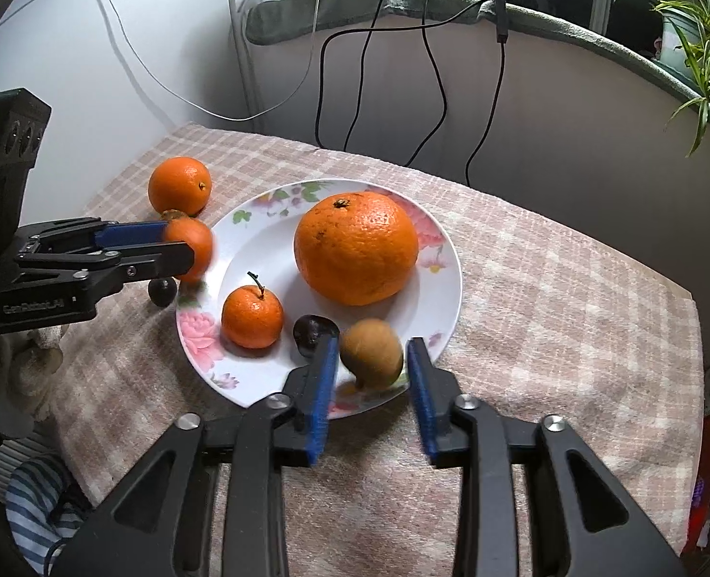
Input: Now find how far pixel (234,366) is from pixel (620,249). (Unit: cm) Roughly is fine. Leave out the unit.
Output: 48
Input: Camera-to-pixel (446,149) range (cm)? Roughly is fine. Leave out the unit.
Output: 37
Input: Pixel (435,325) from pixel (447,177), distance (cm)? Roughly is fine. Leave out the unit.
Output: 32
